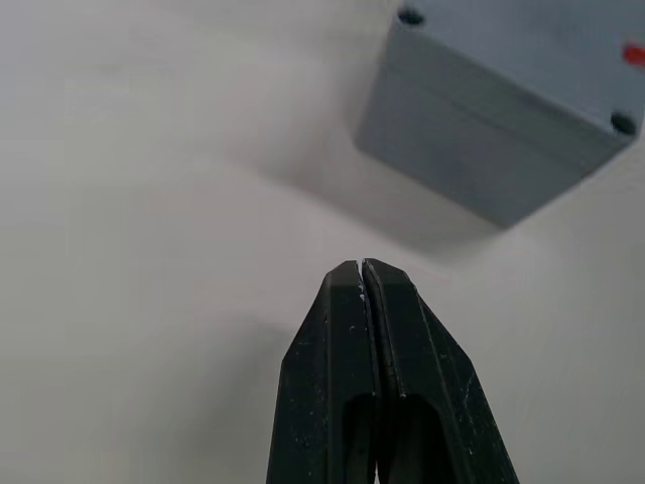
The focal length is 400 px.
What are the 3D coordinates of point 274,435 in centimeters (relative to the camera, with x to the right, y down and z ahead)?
(-0.7, 2.7, 5.5)

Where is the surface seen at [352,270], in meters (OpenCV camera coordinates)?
(0.006, 0.006, 0.082)

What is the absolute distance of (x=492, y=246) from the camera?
146 mm

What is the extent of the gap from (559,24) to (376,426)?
0.405ft

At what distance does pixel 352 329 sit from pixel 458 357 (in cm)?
1.7

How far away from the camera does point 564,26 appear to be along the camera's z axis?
0.378 ft

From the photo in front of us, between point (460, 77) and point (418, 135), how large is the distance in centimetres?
2.7

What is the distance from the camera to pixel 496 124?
117 millimetres

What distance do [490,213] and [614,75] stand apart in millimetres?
56

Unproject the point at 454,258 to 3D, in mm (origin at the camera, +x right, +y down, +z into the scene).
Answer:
(47, 7, 142)

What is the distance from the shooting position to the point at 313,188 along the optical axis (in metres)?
0.145

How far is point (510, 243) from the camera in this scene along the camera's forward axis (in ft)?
0.484

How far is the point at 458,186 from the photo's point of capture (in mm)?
146

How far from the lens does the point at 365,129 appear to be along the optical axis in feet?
0.472

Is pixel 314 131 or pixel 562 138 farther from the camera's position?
pixel 314 131

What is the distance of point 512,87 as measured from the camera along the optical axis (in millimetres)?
106

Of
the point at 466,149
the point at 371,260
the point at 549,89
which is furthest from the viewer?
the point at 466,149

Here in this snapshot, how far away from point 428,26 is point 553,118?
0.042m

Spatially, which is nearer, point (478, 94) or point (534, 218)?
point (478, 94)

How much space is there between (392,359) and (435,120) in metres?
0.089

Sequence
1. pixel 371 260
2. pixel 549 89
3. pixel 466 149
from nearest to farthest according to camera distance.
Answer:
pixel 371 260
pixel 549 89
pixel 466 149

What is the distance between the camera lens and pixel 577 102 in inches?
4.12
